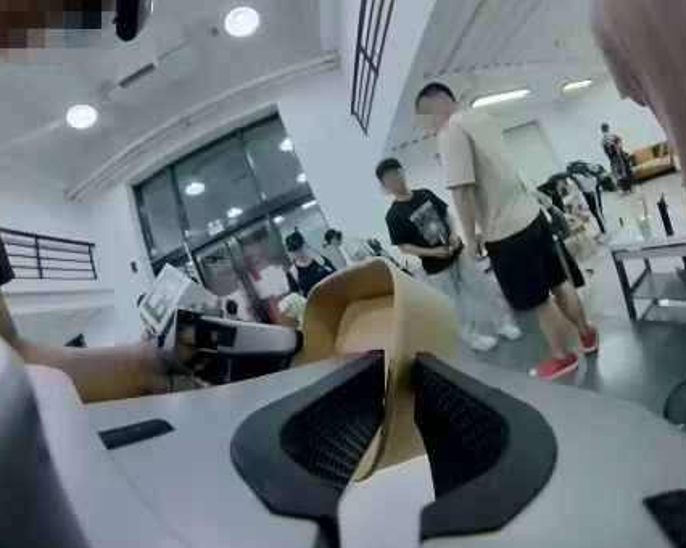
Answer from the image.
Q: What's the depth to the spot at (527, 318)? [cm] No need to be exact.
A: 161 centimetres.
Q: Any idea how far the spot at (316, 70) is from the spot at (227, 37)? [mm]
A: 1716 millimetres.
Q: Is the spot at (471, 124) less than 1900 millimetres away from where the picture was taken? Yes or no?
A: Yes.
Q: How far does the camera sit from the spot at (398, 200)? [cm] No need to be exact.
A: 167 centimetres.
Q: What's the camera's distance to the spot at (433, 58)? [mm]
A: 1769 millimetres.
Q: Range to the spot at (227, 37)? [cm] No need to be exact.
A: 280 centimetres.
